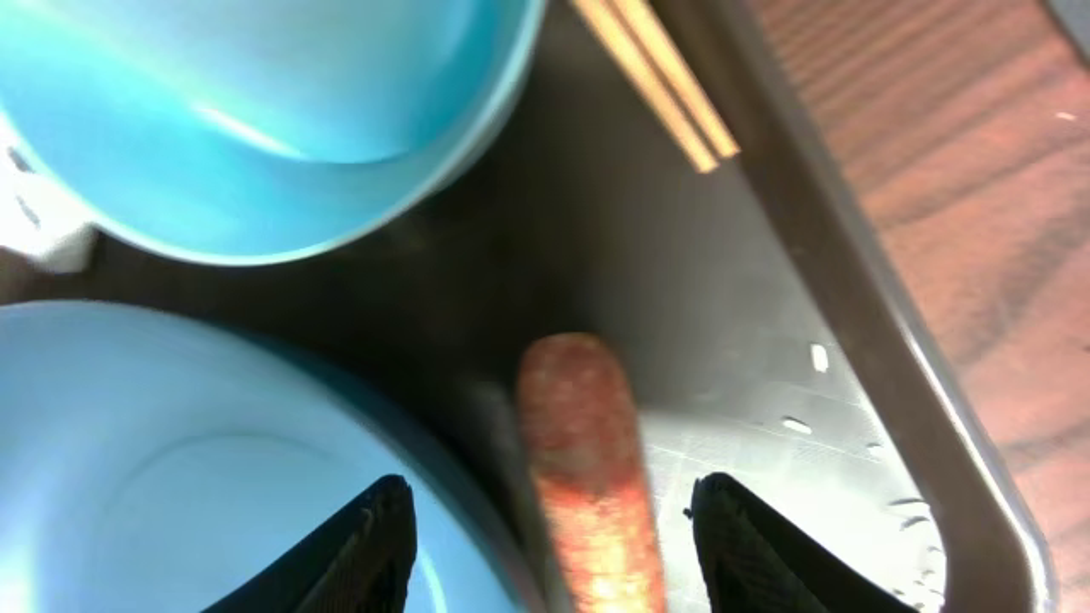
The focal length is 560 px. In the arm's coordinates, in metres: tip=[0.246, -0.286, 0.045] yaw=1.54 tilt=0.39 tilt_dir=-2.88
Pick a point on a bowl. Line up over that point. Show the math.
Bowl: at (183, 179)
Spot straight below the gripper: (557, 456)
Error right in the picture ≈ -0.082 m
Error up in the picture ≈ 0.059 m
Picture right, in the arm's axes = (cos(yaw), sin(yaw)) = (cos(1.54), sin(1.54)) = (0.031, 1.000)
Picture up, in the arm's axes = (-sin(yaw), cos(yaw)) = (-1.000, 0.031)
Move = error right × picture right + error up × picture up = -0.082 × (0.031, 1.000) + 0.059 × (-1.000, 0.031) = (-0.062, -0.080) m
Target = tip + move = (0.246, -0.286) + (-0.062, -0.080) = (0.184, -0.366) m
Length of the move = √((-0.062)² + (-0.080)²) = 0.101 m
Lined up before the move (within 0.02 m)? 0.101 ≥ 0.02, so no
